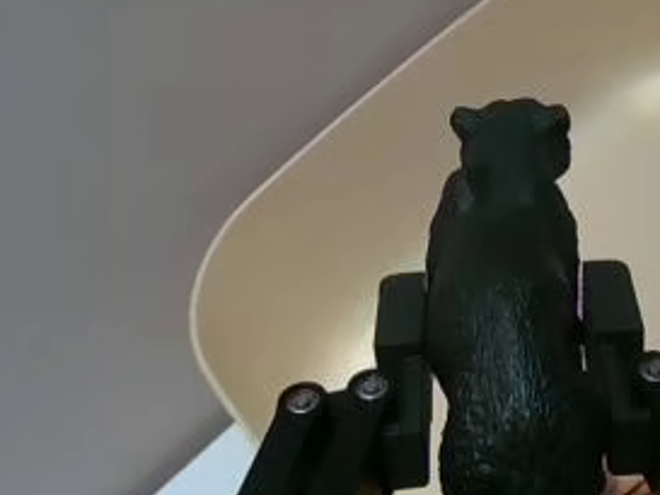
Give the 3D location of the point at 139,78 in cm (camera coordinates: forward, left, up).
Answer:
(29.1, 5.7, 5.1)

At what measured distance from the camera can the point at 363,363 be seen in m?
0.338

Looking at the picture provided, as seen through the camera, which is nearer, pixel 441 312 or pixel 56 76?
pixel 441 312

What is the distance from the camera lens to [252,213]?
0.989 feet

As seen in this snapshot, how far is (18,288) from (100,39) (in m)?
0.082

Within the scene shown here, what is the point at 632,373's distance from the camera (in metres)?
0.154

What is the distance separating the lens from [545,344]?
15.2 centimetres

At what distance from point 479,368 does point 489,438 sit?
11 millimetres

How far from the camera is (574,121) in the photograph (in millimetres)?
363

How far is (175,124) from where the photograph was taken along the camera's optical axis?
1.005 ft

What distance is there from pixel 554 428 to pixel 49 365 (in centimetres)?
22.2

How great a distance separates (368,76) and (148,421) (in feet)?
0.491

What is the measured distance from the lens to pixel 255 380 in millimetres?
302

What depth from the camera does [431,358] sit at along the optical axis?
161 mm

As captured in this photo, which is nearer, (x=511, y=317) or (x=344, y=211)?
(x=511, y=317)

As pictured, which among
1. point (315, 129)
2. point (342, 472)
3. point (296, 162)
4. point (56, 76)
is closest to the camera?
point (342, 472)

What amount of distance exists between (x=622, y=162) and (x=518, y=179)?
0.669ft

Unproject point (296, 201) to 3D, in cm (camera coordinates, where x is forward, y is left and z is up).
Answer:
(31.2, 1.0, 1.5)

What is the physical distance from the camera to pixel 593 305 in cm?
16.1

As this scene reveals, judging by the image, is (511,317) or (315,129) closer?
(511,317)

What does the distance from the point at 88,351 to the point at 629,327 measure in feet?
0.725

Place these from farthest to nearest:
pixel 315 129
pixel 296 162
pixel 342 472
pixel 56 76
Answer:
pixel 315 129 > pixel 296 162 > pixel 56 76 > pixel 342 472

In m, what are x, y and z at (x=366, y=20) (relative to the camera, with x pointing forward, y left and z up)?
(0.326, -0.013, 0.079)
